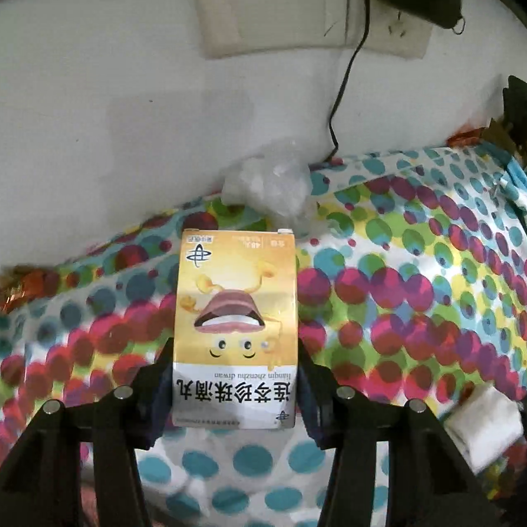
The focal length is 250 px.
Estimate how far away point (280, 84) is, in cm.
13.1
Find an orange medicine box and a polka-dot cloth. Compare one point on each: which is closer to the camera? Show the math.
Orange medicine box: at (237, 298), depth ≈ 10.3 cm
Polka-dot cloth: at (431, 268), depth ≈ 15.6 cm
Depths: 10.3 < 15.6
Closer: orange medicine box
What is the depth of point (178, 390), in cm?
9.4
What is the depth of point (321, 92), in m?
0.142
